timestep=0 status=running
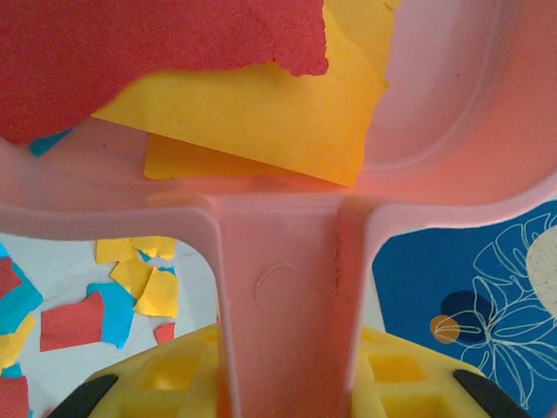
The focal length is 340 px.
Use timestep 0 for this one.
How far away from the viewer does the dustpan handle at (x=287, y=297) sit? approx. 0.063 meters
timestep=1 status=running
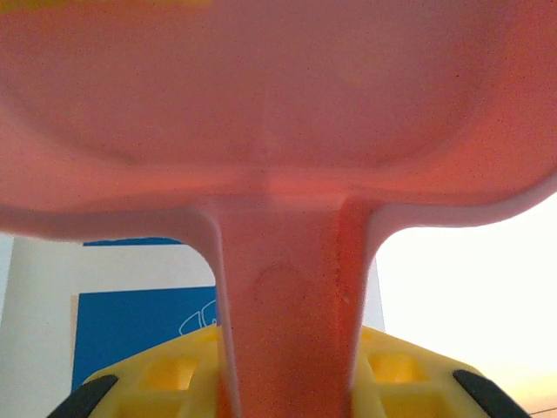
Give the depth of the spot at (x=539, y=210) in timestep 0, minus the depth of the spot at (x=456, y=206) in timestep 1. 0.644 meters
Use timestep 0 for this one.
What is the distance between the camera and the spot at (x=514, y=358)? approx. 0.694 meters
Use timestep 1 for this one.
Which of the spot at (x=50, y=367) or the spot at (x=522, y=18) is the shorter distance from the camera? the spot at (x=522, y=18)
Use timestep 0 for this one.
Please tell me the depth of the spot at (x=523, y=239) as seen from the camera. approx. 0.715 meters
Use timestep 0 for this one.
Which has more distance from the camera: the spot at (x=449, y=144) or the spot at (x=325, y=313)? the spot at (x=449, y=144)
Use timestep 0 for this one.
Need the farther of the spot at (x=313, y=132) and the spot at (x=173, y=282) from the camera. the spot at (x=173, y=282)
